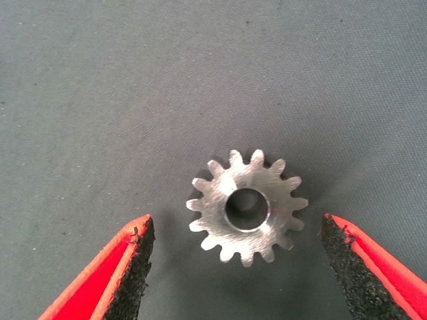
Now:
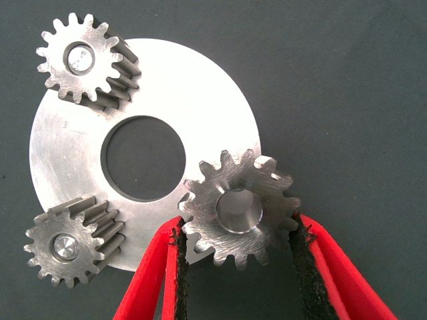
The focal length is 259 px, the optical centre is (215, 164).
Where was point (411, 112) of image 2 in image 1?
out of view
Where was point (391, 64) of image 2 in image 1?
out of view
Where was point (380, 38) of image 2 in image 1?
out of view
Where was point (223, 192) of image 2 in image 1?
moved
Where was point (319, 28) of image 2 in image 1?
out of view
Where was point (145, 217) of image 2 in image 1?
out of view
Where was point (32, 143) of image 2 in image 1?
out of view
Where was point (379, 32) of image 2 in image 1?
out of view
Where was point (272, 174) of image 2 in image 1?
moved
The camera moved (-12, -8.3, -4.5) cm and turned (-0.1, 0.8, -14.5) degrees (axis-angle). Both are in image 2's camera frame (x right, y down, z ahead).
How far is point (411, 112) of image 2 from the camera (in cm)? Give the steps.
In image 1: out of view, so can't triangulate
Depth ~ 14.4 cm
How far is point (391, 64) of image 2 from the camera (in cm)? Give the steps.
In image 1: out of view, so can't triangulate
Depth ~ 14.2 cm
